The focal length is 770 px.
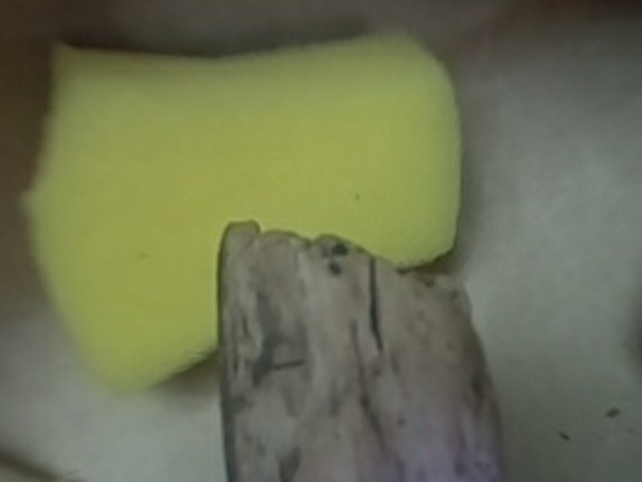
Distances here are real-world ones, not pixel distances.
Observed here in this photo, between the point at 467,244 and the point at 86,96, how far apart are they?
62 millimetres

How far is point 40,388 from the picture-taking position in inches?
4.98

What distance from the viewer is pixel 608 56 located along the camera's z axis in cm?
12.4

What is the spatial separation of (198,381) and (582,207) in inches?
2.69

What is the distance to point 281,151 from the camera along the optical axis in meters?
0.10

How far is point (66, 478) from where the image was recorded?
0.12m

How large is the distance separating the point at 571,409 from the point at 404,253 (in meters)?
0.04

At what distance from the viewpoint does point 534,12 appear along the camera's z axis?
0.405 ft

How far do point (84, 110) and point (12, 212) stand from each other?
0.04 m

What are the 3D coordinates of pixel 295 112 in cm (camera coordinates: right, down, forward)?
(-0.3, -1.6, 9.7)

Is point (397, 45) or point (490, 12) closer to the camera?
point (397, 45)

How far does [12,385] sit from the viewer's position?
126mm

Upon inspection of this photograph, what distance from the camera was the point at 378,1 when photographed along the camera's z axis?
4.71 inches

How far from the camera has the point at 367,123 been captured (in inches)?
3.84

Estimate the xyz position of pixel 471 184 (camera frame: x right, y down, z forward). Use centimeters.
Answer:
(2.4, -0.9, 12.5)

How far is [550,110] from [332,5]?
0.125 feet

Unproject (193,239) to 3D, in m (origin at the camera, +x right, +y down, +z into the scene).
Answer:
(-0.016, 0.000, 0.099)

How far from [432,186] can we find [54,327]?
0.223ft

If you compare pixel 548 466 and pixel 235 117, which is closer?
pixel 235 117

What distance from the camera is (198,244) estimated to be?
0.10 metres

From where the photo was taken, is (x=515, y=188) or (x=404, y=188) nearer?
(x=404, y=188)
